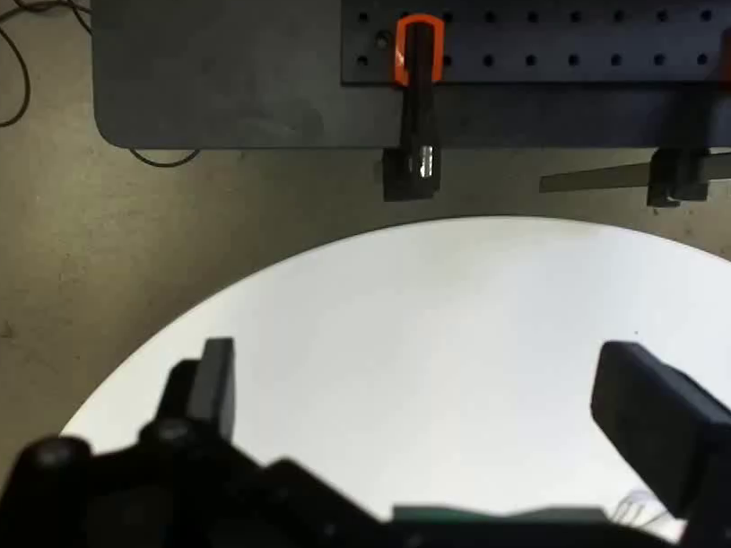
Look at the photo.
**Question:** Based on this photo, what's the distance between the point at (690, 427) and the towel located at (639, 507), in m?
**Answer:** about 0.511 m

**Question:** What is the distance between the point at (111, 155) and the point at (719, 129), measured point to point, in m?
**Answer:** about 1.312 m

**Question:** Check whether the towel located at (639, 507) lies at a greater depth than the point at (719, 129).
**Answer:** yep

